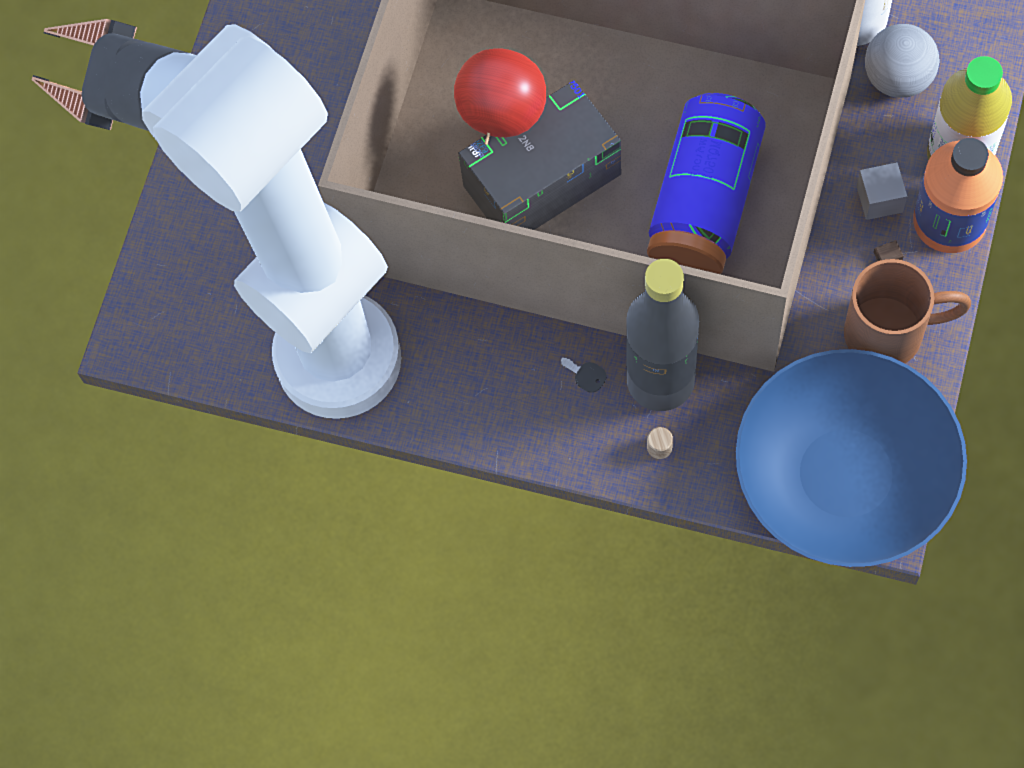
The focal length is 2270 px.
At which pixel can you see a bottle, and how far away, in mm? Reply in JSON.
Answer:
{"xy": [662, 340], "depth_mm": 1850}

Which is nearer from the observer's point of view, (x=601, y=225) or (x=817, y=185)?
(x=817, y=185)

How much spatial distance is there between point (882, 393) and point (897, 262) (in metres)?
0.115

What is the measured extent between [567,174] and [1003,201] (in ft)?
3.690

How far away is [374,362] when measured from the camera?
6.508ft

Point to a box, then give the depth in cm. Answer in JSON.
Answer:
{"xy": [543, 162], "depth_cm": 199.9}

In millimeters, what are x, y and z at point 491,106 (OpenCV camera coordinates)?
(-18, -238, 1947)

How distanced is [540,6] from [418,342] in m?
0.348

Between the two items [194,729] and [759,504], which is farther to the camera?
[194,729]

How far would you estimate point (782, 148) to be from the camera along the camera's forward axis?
2.072 m

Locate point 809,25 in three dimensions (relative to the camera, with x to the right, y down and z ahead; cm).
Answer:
(26.4, -31.8, 201.8)

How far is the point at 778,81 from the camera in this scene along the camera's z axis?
6.875 feet

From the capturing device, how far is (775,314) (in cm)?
187.9

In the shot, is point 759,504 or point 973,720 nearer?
point 759,504

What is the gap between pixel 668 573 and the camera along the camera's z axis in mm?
2800

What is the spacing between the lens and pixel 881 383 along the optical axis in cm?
196.3

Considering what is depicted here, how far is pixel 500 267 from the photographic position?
195.2cm

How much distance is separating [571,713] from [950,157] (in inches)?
41.21

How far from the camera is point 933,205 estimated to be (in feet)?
6.446
